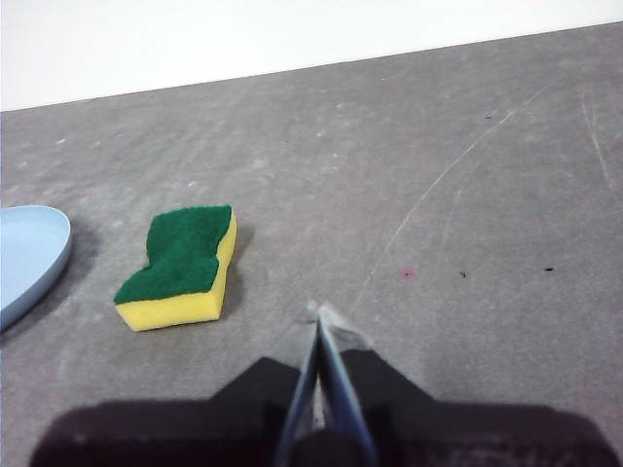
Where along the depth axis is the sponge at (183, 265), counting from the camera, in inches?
About 11.9 in
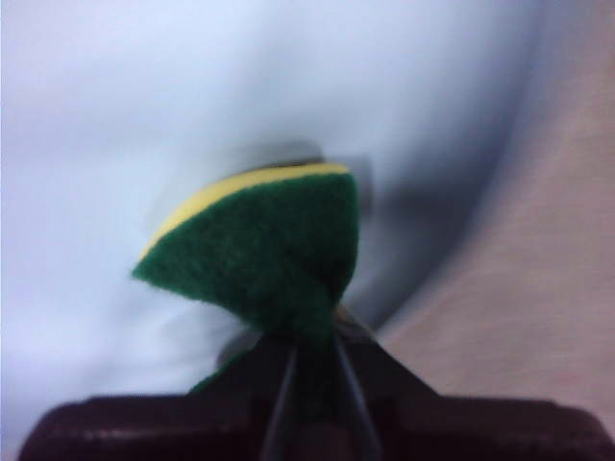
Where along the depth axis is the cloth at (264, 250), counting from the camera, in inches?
About 5.7 in
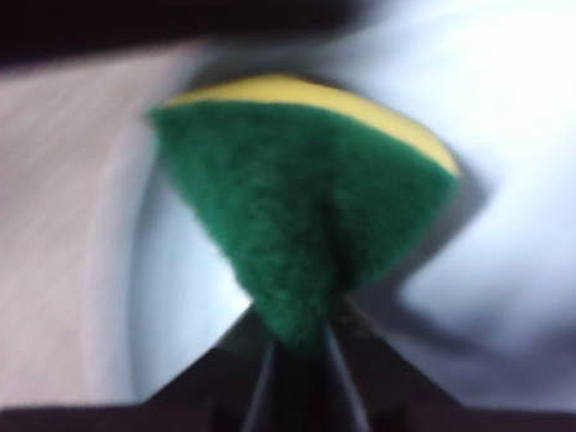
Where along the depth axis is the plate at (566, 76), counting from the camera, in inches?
About 6.2 in
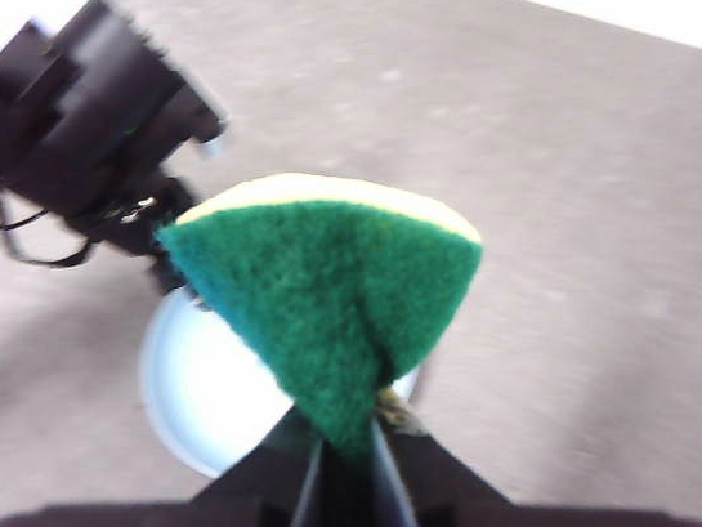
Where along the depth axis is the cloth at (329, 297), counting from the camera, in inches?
About 3.7 in
